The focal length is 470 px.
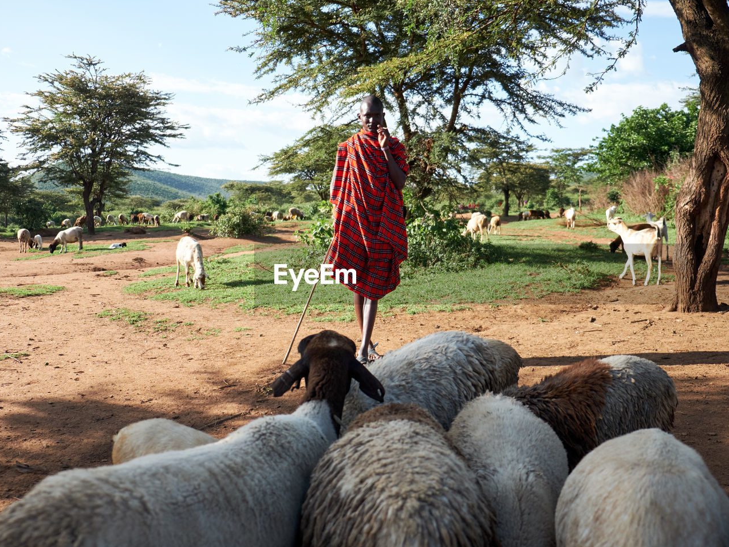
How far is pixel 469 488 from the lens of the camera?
1.65 meters

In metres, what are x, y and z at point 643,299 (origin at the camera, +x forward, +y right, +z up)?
(8.75, 5.14, -0.48)

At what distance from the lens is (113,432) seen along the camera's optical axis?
3914 millimetres

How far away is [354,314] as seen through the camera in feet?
28.1

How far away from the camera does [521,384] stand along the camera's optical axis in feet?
15.1

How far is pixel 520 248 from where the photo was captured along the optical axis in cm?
1682

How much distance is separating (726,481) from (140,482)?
3299 millimetres

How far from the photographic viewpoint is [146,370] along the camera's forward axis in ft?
18.8

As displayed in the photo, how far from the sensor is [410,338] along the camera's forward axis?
6621 mm

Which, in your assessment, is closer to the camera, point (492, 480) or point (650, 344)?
point (492, 480)

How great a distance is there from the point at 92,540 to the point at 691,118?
36.7 m

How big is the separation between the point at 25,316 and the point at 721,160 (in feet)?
38.9

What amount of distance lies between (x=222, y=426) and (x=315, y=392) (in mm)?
1977

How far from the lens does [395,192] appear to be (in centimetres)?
493

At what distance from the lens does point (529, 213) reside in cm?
3935

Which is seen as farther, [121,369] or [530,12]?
[530,12]

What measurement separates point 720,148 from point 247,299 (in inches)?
347

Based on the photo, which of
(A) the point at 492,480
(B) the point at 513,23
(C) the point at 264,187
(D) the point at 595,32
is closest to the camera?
(A) the point at 492,480

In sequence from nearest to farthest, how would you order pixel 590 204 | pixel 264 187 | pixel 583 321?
pixel 583 321
pixel 590 204
pixel 264 187

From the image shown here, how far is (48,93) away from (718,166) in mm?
40808

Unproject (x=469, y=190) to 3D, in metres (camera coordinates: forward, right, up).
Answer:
(15.70, 3.47, 2.74)

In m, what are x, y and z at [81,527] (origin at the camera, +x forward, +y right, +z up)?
(1.21, -0.72, -0.65)

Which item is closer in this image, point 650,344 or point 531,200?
point 650,344
